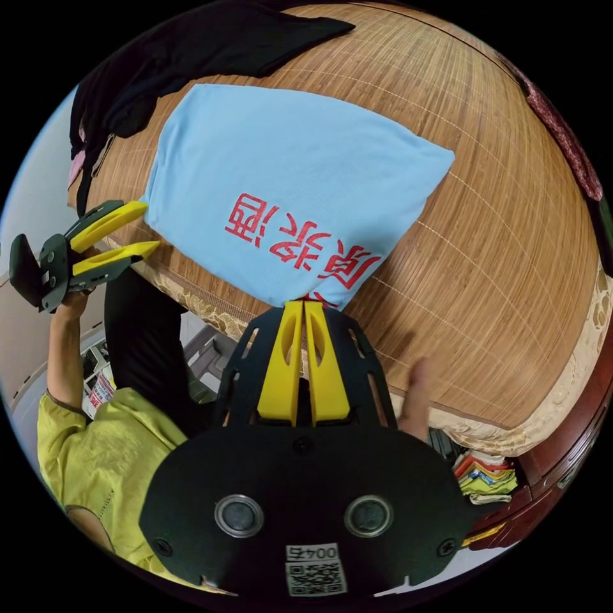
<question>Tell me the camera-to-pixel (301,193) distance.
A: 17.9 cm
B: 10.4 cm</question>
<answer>A</answer>
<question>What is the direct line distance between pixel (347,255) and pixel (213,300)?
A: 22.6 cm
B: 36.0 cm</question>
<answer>A</answer>
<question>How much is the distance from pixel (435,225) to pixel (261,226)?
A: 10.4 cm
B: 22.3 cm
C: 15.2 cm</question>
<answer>B</answer>
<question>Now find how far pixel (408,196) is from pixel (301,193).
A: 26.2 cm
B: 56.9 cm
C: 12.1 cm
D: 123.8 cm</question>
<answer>C</answer>
